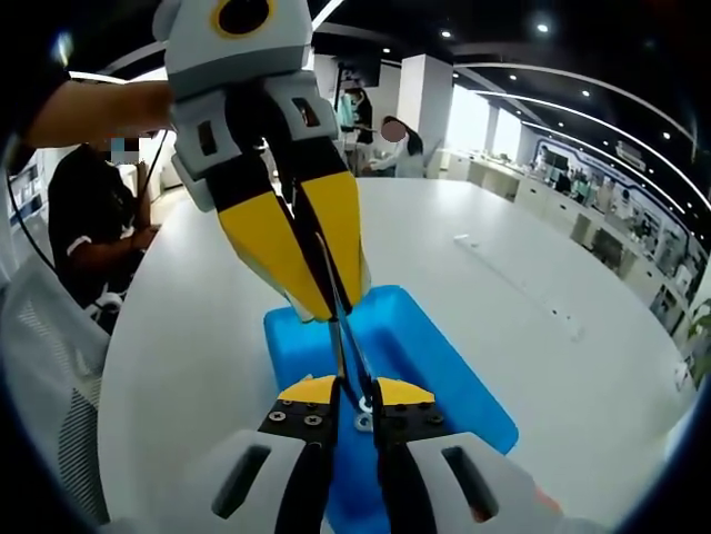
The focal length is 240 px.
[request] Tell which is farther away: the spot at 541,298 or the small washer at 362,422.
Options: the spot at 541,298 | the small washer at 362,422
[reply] the spot at 541,298
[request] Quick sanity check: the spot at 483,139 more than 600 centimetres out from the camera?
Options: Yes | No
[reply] No
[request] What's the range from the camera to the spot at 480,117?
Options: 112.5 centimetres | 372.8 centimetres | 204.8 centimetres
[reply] 372.8 centimetres
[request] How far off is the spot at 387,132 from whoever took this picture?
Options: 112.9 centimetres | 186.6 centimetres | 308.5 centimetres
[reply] 186.6 centimetres
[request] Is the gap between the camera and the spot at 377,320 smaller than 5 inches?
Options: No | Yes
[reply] No
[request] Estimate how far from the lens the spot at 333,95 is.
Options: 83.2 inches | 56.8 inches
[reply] 56.8 inches
